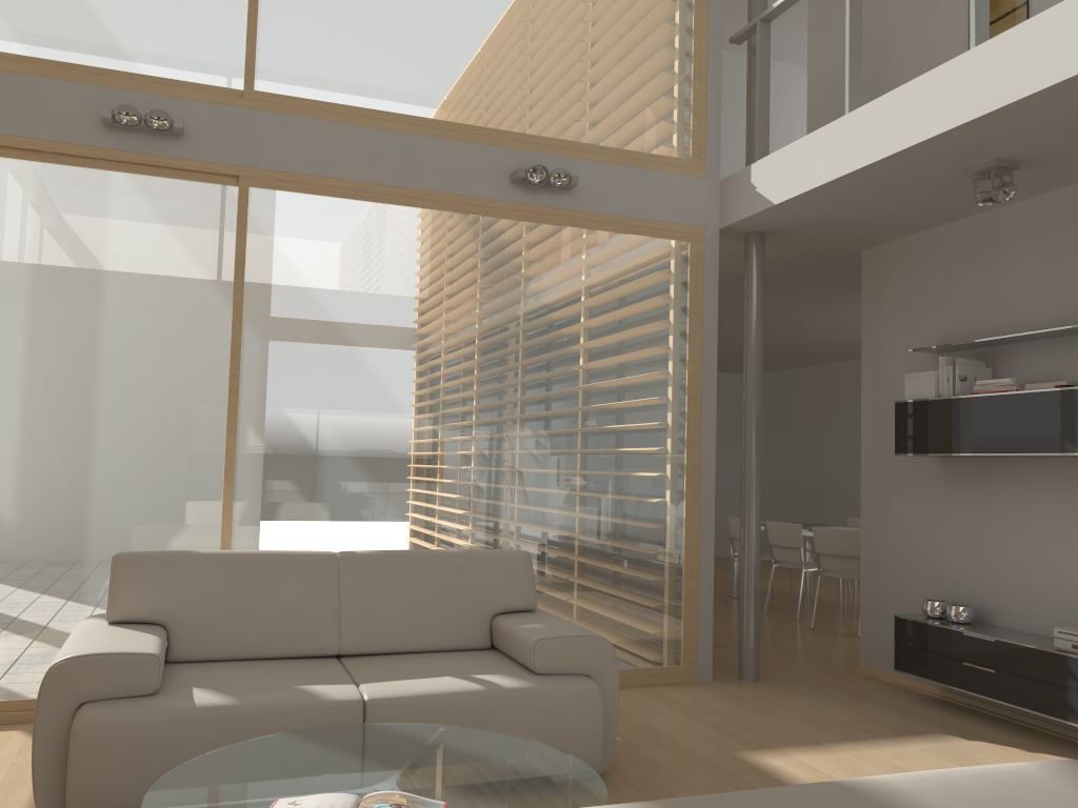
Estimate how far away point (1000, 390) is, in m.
4.72
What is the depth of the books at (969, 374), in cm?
500.4
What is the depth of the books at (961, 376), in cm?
507.8
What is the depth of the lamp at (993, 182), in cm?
435.9
